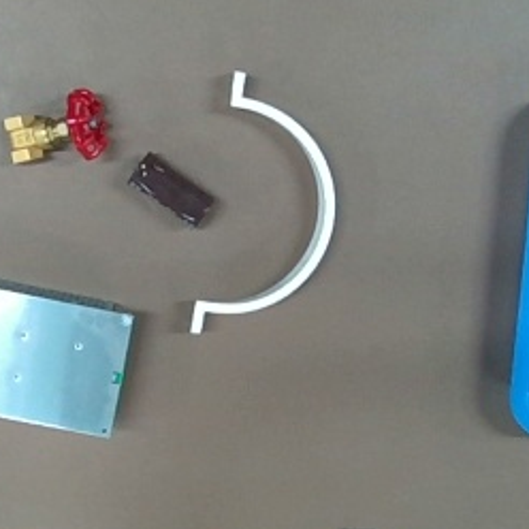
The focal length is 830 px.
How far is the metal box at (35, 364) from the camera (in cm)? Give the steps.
True size ~ 10.1 cm
Edge pixels: (25, 420), (50, 290)
Size in the image = sqrt((50 - 25)**2 + (420 - 290)**2) = 132 px
Depth = focal length * true size / size in the image = 830 * 10.1 / 132 = 63.5 cm
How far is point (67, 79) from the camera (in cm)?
62.5
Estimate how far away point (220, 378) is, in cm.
65.7
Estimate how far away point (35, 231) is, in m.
0.64
